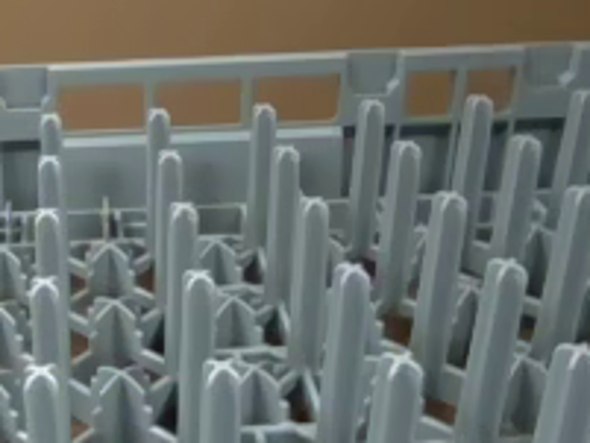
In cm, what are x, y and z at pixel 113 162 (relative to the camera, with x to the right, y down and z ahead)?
(-10.0, -3.2, 51.5)

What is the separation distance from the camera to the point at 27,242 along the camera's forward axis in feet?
1.557

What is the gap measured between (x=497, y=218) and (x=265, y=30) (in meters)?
0.212

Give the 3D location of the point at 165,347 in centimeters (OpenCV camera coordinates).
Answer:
(-5.6, 5.4, 40.5)

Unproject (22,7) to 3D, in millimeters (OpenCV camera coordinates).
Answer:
(-168, -133, 568)

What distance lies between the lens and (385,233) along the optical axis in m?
0.472

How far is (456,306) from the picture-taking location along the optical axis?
437 mm

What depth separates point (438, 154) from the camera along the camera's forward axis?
53.4 cm

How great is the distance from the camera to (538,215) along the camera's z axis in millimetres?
512

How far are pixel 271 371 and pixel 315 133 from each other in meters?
0.159

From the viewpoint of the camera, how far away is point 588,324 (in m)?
0.457

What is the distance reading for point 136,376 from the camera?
39.2 centimetres

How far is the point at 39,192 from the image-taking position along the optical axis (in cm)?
46.8

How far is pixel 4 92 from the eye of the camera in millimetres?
484
